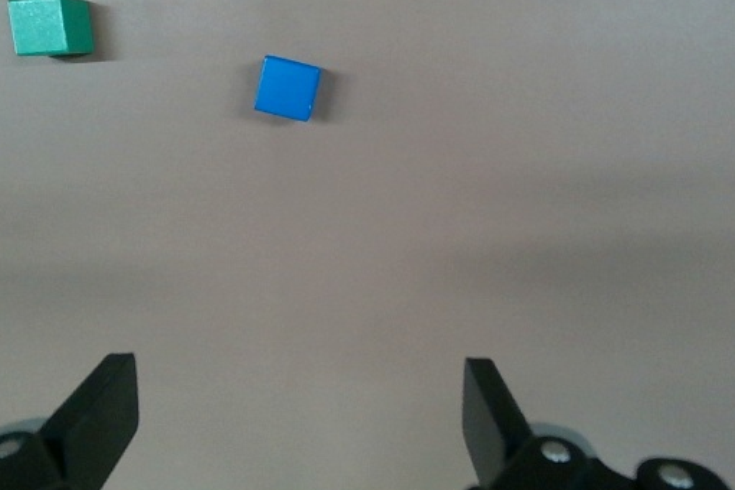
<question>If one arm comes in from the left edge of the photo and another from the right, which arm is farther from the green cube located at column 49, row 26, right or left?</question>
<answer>Right.</answer>
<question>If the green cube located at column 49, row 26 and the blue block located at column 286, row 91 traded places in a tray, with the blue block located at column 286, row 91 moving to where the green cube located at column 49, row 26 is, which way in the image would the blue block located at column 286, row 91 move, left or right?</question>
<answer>Left.</answer>
